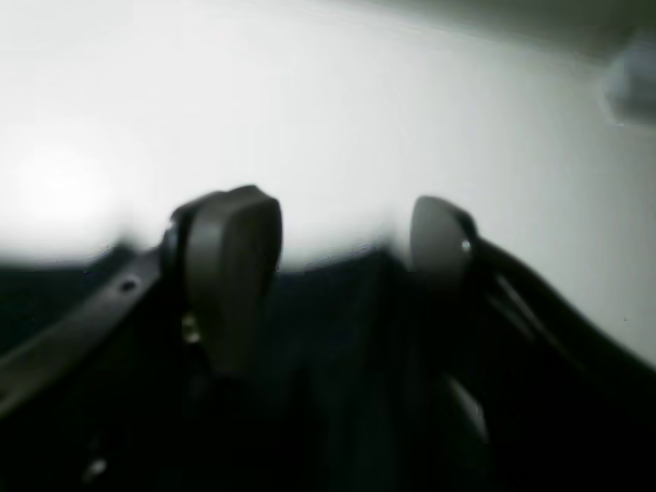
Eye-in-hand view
**Question:** Given pixel (69, 90) and pixel (465, 116), return the one closer to the camera.
**Answer:** Pixel (69, 90)

**Question:** Between pixel (478, 1) and pixel (60, 71), what's closest to the camera?
**Answer:** Pixel (60, 71)

**Question:** Depth estimate for pixel (519, 225), please. I need it in centimeters.
**Answer:** Approx. 34.4 cm

**Question:** Guess how far pixel (4, 57) is from the lens. I need it in centimeters.
**Answer:** Approx. 36.3 cm

